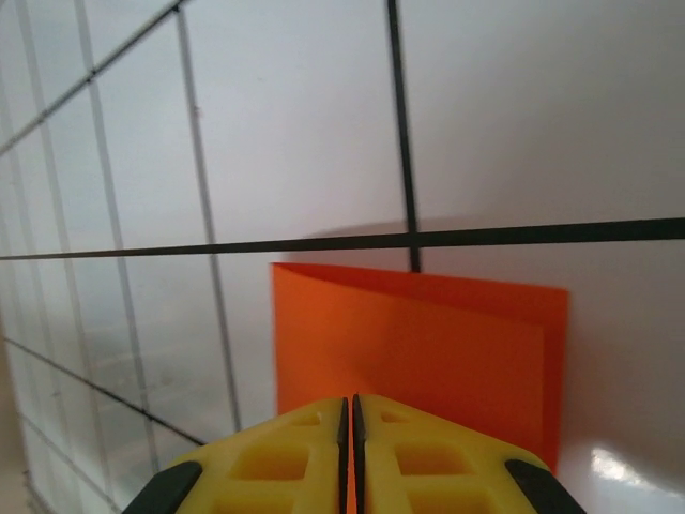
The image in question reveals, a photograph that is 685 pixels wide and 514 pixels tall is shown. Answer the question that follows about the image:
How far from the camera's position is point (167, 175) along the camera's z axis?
196 millimetres

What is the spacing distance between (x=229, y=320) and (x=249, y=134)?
78 mm

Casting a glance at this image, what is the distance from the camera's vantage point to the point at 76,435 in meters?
0.375

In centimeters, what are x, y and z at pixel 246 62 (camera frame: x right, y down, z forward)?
(-3.4, -7.0, 14.8)

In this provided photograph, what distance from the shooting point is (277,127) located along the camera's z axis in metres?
0.143

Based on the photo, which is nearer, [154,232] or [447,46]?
[447,46]

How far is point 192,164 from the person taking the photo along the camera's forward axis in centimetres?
18.1

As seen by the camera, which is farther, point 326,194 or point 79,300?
point 79,300

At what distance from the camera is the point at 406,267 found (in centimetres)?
11.8

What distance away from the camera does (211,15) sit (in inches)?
6.16

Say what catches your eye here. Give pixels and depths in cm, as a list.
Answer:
- folded orange panel (428, 343): 10.9 cm

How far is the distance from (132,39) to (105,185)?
0.285 ft

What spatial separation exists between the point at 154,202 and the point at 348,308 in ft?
0.437

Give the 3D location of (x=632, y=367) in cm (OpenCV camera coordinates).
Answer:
(5.9, 2.2, 8.5)

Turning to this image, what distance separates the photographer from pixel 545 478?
0.058m

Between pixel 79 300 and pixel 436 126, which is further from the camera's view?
pixel 79 300

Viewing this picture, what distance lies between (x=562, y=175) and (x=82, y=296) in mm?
320

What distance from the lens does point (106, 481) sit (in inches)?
13.23
